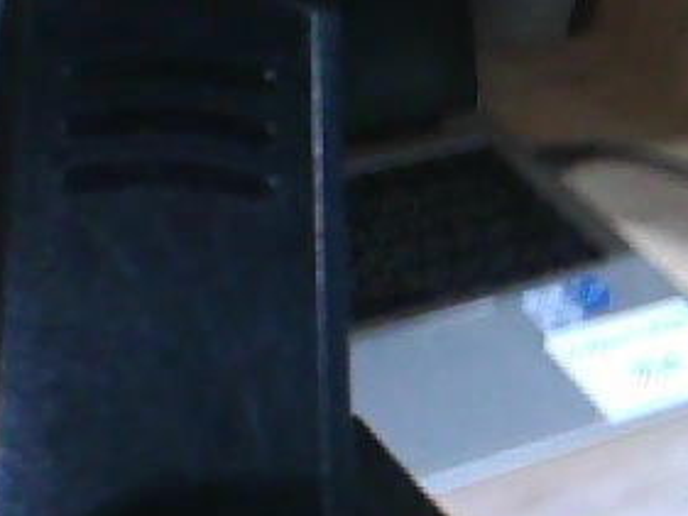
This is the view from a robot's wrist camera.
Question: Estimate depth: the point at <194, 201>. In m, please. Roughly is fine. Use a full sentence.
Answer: Relative to the camera, the point at <194, 201> sits at a depth of 0.10 m.

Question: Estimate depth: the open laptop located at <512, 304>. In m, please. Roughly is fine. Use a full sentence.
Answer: Relative to the camera, the open laptop located at <512, 304> sits at a depth of 0.59 m.

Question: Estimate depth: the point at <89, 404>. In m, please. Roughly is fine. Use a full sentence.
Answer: Relative to the camera, the point at <89, 404> sits at a depth of 0.10 m.

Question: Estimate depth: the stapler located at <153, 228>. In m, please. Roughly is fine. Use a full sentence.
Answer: Relative to the camera, the stapler located at <153, 228> sits at a depth of 0.10 m.

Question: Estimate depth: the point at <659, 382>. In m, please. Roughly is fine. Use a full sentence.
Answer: Relative to the camera, the point at <659, 382> sits at a depth of 0.57 m.

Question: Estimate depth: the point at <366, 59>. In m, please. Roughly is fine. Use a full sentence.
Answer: Relative to the camera, the point at <366, 59> sits at a depth of 0.67 m.

